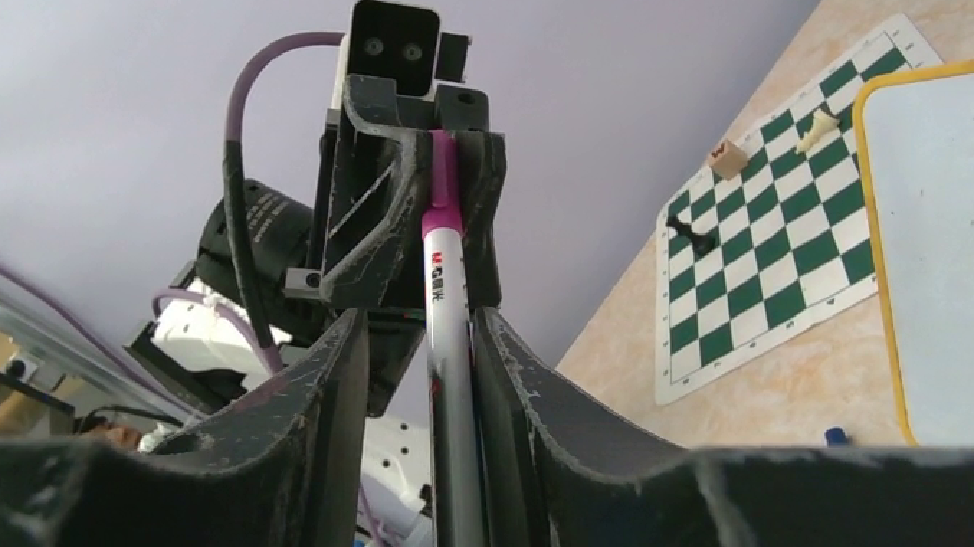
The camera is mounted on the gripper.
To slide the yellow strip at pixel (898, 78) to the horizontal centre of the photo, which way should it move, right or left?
left
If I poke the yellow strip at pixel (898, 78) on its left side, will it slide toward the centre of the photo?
no
